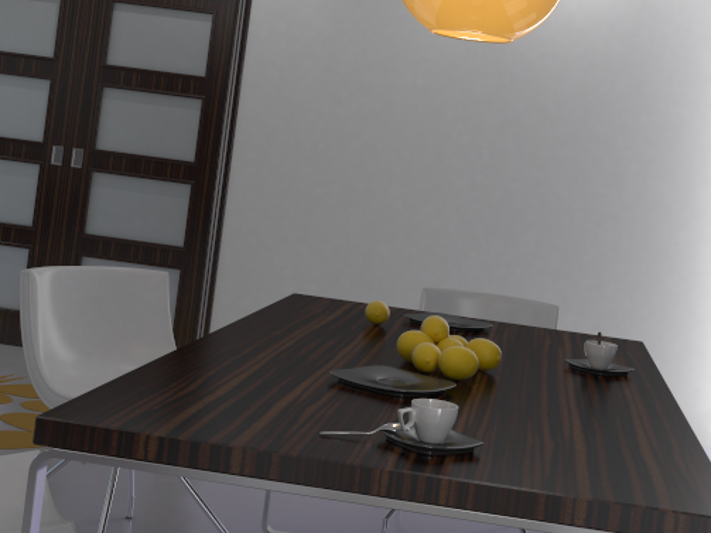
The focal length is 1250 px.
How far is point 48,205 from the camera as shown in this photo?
22.1 feet

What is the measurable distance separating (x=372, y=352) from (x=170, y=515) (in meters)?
1.45

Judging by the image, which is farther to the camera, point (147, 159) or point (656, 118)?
point (147, 159)

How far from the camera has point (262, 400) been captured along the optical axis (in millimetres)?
2377

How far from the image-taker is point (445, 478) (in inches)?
77.7

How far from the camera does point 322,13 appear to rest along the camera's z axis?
6436 mm

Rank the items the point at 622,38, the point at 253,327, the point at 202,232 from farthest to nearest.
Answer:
the point at 202,232, the point at 622,38, the point at 253,327

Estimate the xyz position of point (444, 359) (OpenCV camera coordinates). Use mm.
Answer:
(199, 206, 2801)

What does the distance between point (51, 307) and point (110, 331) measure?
0.77ft

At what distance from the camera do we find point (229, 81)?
6.53 metres

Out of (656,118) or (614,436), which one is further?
(656,118)

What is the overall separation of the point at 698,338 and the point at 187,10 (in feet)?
10.3

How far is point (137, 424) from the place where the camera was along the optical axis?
208 cm

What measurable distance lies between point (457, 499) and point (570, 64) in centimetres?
460

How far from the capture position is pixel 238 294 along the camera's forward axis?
6.61m

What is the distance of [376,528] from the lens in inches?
171

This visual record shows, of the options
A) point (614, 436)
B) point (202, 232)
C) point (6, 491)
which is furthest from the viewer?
point (202, 232)

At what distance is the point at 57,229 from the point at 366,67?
6.08 feet

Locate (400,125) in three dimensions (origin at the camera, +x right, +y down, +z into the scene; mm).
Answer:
(232, -727, 6416)

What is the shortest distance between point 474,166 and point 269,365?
12.4ft

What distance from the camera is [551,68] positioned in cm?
628

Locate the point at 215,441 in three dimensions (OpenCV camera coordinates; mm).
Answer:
(-219, 275, 2031)

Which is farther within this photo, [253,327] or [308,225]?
[308,225]
